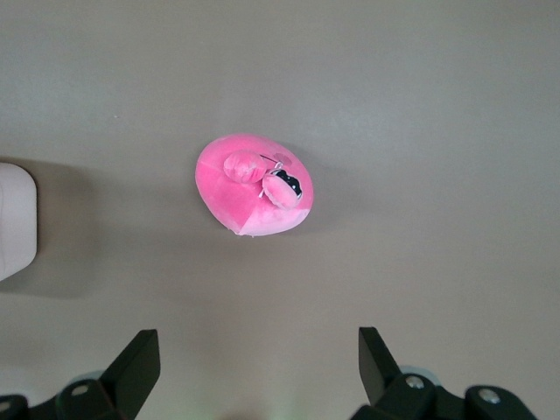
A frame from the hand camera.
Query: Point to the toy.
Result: (254, 186)
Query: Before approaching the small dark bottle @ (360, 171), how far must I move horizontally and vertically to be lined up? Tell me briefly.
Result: I can't spot any small dark bottle.
